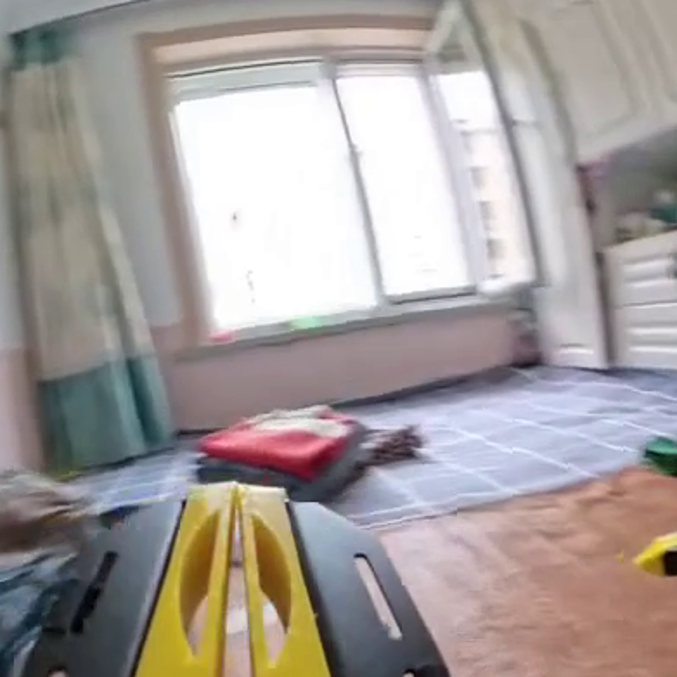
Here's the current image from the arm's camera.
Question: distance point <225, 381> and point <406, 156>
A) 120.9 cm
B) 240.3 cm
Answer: B)

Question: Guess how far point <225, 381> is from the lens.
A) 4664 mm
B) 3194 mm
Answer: B)

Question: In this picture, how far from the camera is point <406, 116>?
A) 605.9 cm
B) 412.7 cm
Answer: B)

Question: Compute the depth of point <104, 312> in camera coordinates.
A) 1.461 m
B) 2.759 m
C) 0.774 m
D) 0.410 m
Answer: B)

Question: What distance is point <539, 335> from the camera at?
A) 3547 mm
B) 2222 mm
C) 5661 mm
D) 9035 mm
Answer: A)

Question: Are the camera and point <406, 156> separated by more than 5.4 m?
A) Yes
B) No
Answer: B)

